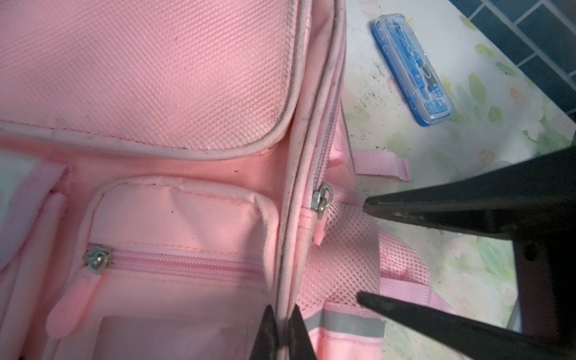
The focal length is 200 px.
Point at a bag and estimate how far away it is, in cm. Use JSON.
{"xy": [183, 195], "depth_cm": 10.5}
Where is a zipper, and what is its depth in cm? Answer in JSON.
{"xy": [177, 263], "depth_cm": 10.5}
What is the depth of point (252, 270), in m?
0.113
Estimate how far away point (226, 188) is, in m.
0.107
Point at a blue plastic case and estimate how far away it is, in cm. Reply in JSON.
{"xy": [406, 59], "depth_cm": 27.1}
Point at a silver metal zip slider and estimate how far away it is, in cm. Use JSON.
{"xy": [97, 256], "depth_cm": 10.1}
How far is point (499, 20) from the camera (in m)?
0.373
